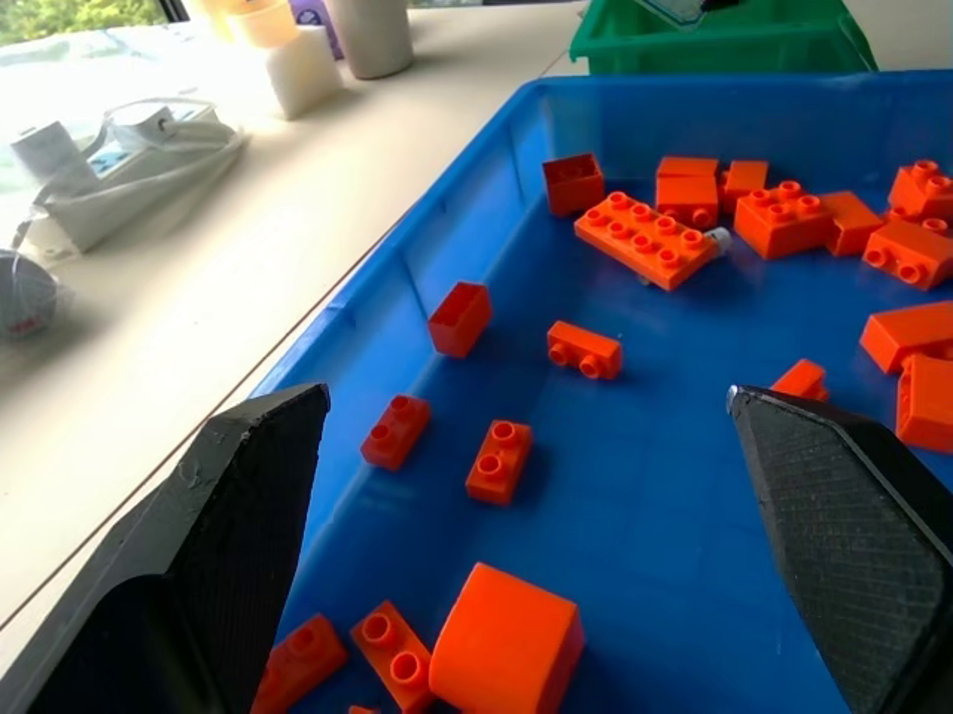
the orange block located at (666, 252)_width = 2.7 cm
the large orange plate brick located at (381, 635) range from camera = 17.2 cm
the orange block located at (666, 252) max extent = 5.7 cm
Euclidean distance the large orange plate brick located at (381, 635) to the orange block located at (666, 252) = 18.9 cm
